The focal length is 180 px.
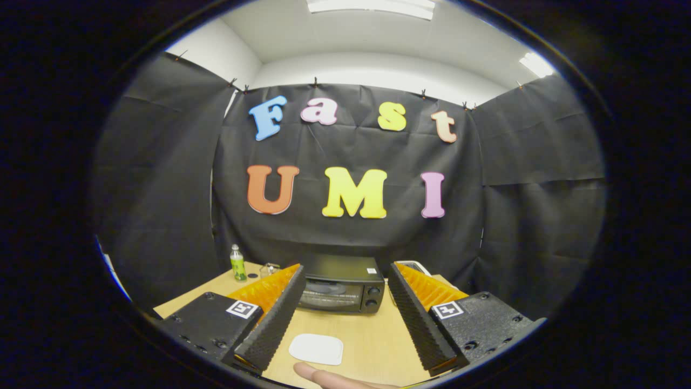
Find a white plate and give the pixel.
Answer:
[316, 348]

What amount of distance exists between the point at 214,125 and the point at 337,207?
0.99m

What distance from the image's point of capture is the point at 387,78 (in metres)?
1.03

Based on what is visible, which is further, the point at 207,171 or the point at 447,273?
the point at 447,273

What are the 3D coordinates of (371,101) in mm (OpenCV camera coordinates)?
(146, -770, 1001)

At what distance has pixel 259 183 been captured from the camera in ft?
2.96

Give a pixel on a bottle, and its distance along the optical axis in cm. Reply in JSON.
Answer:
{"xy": [237, 263], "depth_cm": 58.4}

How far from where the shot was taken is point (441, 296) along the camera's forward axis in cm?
8.1

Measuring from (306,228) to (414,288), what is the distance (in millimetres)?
839

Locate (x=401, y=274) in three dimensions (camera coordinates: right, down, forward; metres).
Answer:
(0.040, 0.064, 0.122)

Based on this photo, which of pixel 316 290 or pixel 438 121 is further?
pixel 438 121

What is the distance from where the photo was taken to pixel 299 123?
0.96 m

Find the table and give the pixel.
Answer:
(372,340)

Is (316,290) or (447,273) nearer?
(316,290)

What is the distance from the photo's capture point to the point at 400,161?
3.249 ft

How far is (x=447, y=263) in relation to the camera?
94.5cm

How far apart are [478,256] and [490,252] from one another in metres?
0.13

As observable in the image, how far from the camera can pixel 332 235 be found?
893mm

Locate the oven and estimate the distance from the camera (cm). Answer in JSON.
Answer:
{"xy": [341, 283], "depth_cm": 47.0}

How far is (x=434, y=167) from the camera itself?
0.98 m

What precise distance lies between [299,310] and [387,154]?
993 millimetres
